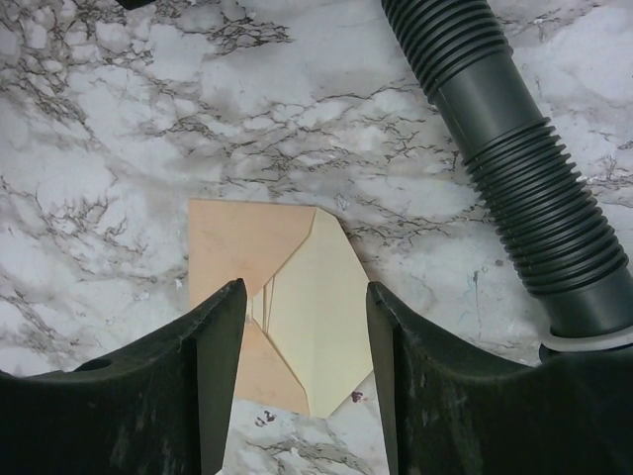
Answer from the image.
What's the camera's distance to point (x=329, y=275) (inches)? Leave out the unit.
10.9
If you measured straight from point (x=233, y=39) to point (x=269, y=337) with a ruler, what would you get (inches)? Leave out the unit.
8.9
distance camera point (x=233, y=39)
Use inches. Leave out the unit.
11.1
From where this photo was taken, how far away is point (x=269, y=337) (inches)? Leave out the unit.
11.9
